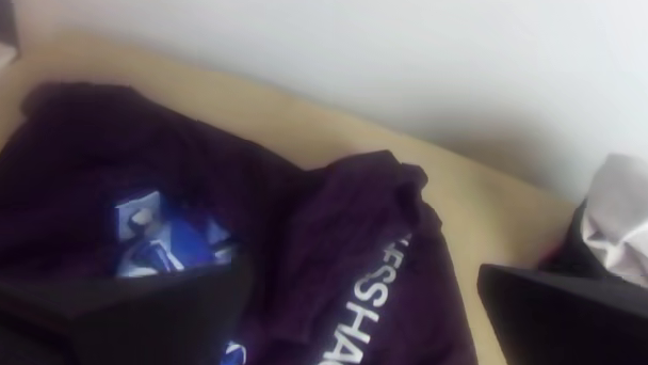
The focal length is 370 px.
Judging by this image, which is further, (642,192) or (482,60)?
(482,60)

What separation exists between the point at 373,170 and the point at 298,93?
1.364ft

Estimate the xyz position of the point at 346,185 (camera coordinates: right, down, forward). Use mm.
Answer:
(18, 2, 282)

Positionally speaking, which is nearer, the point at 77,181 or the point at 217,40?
the point at 77,181

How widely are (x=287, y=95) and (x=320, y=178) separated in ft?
0.876

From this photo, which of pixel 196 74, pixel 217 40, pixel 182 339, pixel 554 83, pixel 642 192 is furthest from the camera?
pixel 217 40

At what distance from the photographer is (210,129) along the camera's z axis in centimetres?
39.1

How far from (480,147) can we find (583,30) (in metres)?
0.266

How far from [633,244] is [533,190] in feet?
0.759

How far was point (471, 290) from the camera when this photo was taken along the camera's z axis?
0.314m

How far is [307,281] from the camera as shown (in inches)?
10.08

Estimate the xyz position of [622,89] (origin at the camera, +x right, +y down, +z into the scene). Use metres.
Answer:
(0.448, -0.144, 0.405)

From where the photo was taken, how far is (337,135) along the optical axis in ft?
1.525

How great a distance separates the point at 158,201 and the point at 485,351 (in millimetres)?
334

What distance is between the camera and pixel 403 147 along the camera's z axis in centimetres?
46.5

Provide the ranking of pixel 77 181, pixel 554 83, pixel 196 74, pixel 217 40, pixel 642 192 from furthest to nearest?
pixel 217 40
pixel 196 74
pixel 554 83
pixel 77 181
pixel 642 192

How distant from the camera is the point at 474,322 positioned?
28.8cm

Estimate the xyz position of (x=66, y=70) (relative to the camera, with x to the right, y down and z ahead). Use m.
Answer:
(-0.474, -0.196, 0.520)

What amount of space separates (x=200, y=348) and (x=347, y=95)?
0.586 metres

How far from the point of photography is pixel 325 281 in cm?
26.1

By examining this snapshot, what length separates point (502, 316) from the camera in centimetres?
8.6

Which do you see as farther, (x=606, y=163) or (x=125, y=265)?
(x=606, y=163)

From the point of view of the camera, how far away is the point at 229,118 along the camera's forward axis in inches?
18.23
